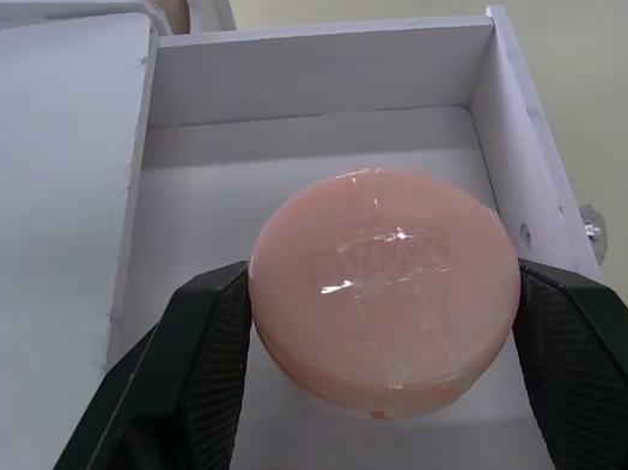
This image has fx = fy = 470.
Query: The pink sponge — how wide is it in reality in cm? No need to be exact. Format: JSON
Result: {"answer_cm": 5}
